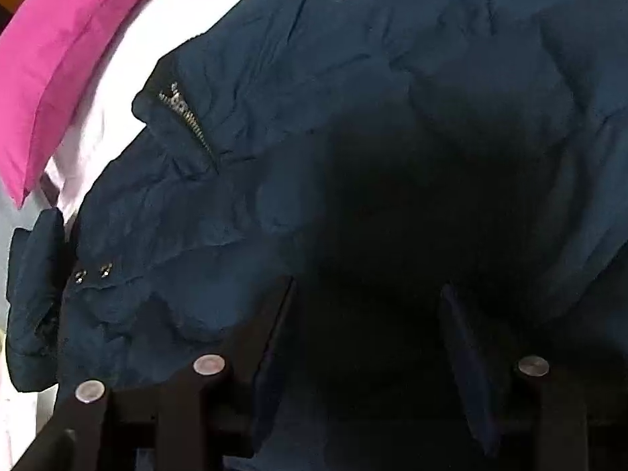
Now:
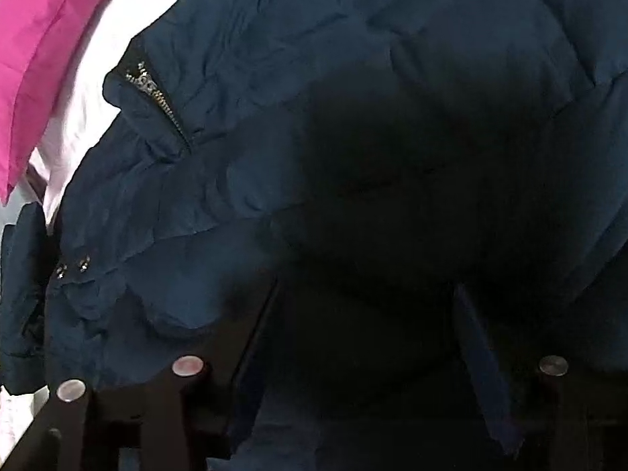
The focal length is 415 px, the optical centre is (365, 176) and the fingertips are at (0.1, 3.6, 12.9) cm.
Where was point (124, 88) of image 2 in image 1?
[156, 107]
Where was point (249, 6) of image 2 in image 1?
[279, 40]
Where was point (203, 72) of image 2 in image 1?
[234, 99]
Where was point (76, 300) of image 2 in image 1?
[96, 304]
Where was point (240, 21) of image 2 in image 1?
[270, 54]
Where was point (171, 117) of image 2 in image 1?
[201, 137]
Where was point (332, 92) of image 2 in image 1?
[353, 123]
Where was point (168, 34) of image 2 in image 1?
[201, 61]
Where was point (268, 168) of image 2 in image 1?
[291, 189]
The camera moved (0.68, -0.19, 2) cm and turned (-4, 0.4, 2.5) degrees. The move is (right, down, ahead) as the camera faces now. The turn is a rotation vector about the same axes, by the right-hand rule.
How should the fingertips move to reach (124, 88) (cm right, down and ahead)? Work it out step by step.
Match in image 1: (156, 107)
Lens distortion: too large to triangulate
Depth ≈ 23.4 cm
Right of the camera ≈ -15.8 cm
Down from the camera ≈ -5.7 cm
Offset = (right, down, depth) - fingertips = (-15.8, -5.7, 23.4) - (0.1, 3.6, 12.9) = (-15.9, -9.3, 10.5) cm
Between the fingers? no
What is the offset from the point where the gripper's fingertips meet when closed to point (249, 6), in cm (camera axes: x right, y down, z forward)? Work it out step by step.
Match in image 1: (279, 40)
Lens distortion: too large to triangulate
Depth ≈ 20.7 cm
Right of the camera ≈ -6.4 cm
Down from the camera ≈ -9.3 cm
Offset = (right, down, depth) - fingertips = (-6.4, -9.3, 20.7) - (0.1, 3.6, 12.9) = (-6.5, -12.9, 7.8) cm
Between the fingers? no
